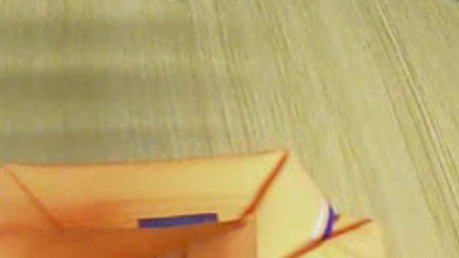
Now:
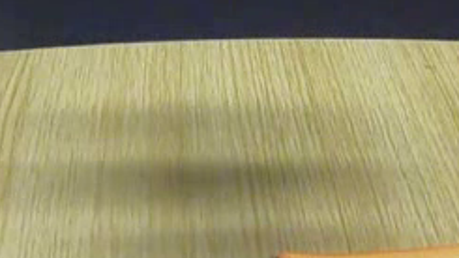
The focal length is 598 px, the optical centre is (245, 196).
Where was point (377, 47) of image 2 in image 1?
out of view
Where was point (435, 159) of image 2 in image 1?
[150, 85]
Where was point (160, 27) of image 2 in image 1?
out of view
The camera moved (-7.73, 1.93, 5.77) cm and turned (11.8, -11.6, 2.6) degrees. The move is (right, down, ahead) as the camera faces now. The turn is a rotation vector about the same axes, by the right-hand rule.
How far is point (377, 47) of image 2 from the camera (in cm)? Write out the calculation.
Match in image 1: out of view, so can't triangulate
Depth ≈ 32.0 cm
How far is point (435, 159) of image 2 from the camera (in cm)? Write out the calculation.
Match in image 1: (150, 85)
Lens distortion: too large to triangulate
Depth ≈ 27.4 cm
